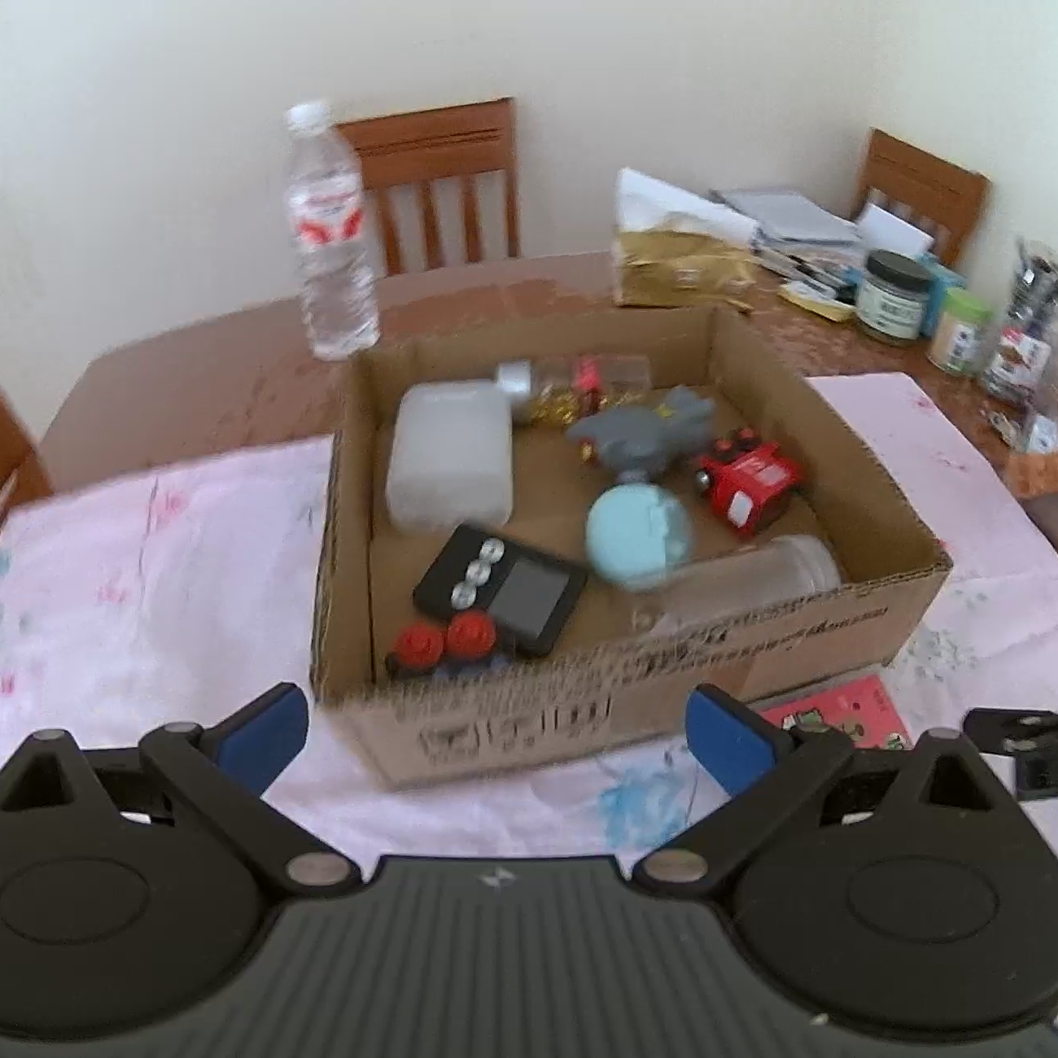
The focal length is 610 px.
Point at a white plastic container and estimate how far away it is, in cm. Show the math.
Position in the image: (451, 456)
Endpoints: (389, 456), (512, 453)
Apparent size = √((512 - 389)² + (456 - 453)²) = 123 px
Physical size ≈ 6.2 cm
Depth = focal length × physical size / apparent size = 610 × 6.2 / 123 = 30.7 cm
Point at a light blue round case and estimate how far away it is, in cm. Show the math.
Position in the image: (637, 530)
Endpoints: (585, 536), (692, 536)
Apparent size = 692 - 585 = 107 px
Physical size ≈ 5.1 cm
Depth = focal length × physical size / apparent size = 610 × 5.1 / 107 = 29.1 cm
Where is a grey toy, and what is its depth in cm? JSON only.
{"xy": [637, 436], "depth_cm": 29.7}
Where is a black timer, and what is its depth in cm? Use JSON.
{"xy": [504, 591], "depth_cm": 27.3}
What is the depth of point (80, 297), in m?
1.03
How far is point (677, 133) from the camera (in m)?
1.06
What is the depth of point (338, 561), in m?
0.24
